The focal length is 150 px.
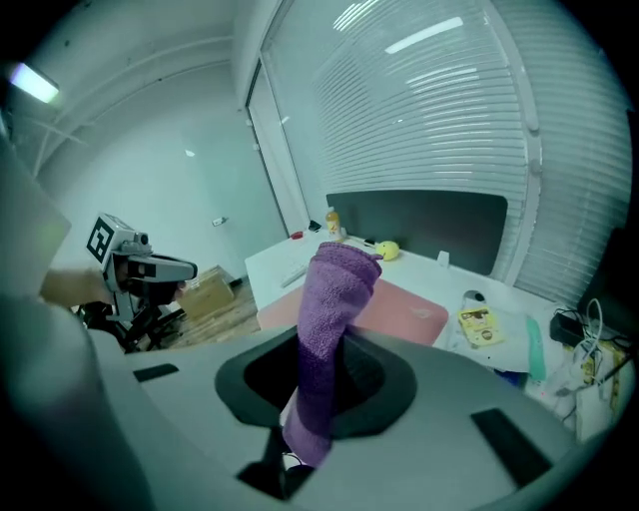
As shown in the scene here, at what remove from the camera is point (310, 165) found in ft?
2.962

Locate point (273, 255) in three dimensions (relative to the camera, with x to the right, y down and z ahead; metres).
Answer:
(-0.302, 0.016, 0.913)

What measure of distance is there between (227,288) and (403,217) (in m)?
2.133

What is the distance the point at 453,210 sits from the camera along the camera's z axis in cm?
34.0

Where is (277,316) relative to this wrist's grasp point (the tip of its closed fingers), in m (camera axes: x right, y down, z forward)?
(-0.134, 0.150, 0.338)

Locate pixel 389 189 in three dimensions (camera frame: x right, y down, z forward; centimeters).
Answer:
(26.3, -24.5, 53.2)

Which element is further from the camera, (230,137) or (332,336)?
(230,137)

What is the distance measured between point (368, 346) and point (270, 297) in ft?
1.771

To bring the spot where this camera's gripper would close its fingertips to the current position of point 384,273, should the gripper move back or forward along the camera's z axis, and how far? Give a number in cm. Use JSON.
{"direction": "forward", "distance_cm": 39.1}

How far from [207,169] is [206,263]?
1290mm

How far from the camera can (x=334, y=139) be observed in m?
0.633

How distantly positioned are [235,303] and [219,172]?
1.734 metres

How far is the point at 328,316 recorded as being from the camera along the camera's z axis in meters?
0.084

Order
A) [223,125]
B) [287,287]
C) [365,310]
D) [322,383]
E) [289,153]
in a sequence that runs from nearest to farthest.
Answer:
1. [322,383]
2. [365,310]
3. [287,287]
4. [289,153]
5. [223,125]

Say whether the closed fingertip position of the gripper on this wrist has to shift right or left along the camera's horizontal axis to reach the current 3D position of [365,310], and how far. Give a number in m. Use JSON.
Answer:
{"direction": "right", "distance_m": 0.126}

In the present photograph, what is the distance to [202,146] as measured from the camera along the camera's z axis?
1.370 meters

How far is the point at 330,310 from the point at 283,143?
1457 millimetres

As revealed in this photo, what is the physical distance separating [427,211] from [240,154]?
2158mm

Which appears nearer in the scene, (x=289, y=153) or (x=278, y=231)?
(x=289, y=153)

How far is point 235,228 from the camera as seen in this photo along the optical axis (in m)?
1.908

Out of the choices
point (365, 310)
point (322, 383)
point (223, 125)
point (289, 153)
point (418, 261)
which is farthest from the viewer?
point (223, 125)

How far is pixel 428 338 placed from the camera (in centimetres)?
26.3

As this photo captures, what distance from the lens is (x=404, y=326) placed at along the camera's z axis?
12.20 inches

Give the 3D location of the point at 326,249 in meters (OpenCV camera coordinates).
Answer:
(0.004, -0.002, 0.108)

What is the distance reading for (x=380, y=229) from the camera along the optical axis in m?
0.623

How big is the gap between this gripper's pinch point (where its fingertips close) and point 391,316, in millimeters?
322

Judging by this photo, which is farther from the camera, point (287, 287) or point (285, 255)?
point (285, 255)
